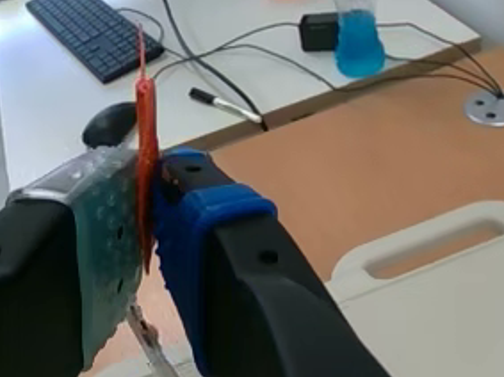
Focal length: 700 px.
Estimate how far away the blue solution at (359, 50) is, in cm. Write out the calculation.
Real span ≈ 9.3 cm
Edges: (359, 9), (359, 77)
Span in the image = 77 − 9 = 68 px
Depth = focal length × real span / span in the image = 700 × 9.3 / 68 = 95.7 cm
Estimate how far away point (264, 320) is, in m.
0.078
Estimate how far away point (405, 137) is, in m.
0.867
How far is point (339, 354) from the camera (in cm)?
7.1
